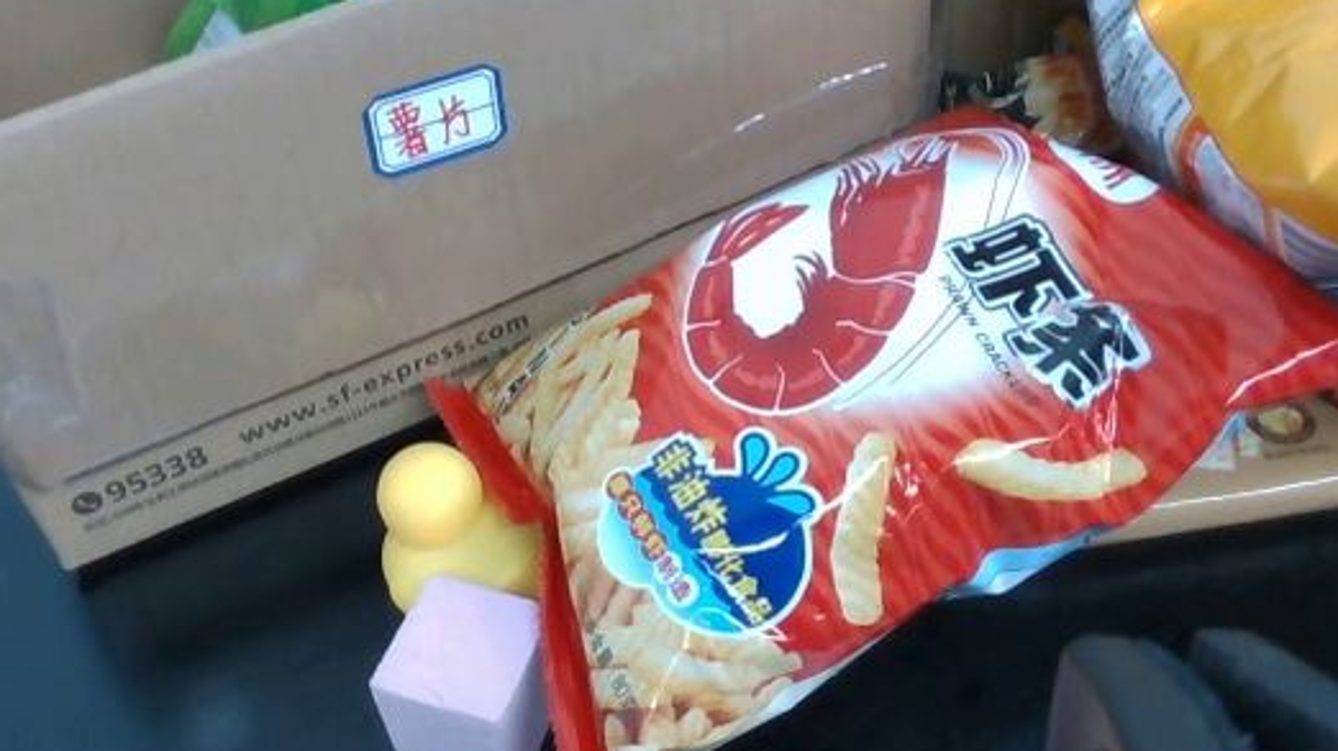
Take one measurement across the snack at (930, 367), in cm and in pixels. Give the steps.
True size ≈ 18.8 cm
Endpoints: (544, 585), (1201, 216)
Size in pixels = √((1201 − 544)² + (585 − 216)²) = 754 px
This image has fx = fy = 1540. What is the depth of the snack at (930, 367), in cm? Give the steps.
Distance = focal length × true size / size in pixels = 1540 × 18.8 / 754 = 38.4 cm
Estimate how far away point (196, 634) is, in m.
0.457
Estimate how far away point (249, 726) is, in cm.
43.0
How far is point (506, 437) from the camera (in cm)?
44.1
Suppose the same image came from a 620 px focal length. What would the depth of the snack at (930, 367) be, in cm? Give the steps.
Distance = focal length × true size / size in pixels = 620 × 18.8 / 754 = 15.5 cm
